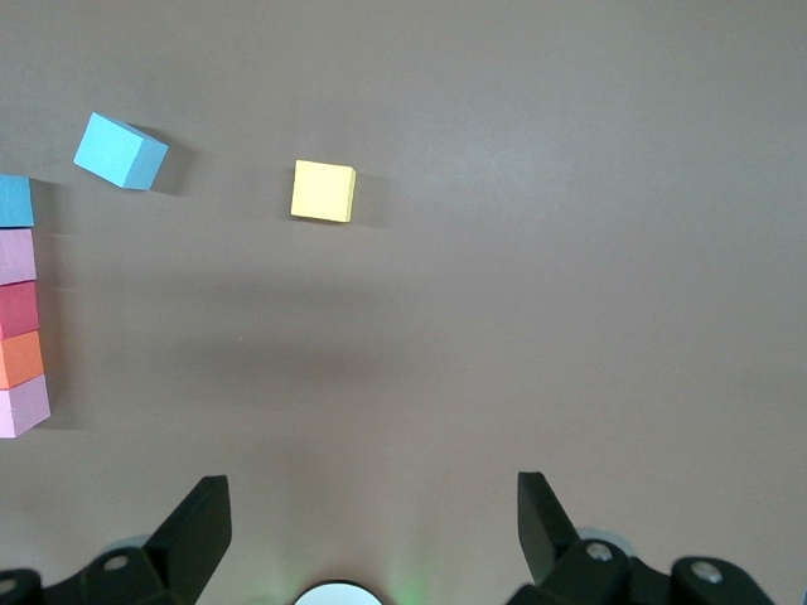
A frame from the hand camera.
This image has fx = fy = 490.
[INFO] required end effector move to reach the yellow block near (323,185) (millimetres; count right and down and forward as positive): [-77, -146, +395]
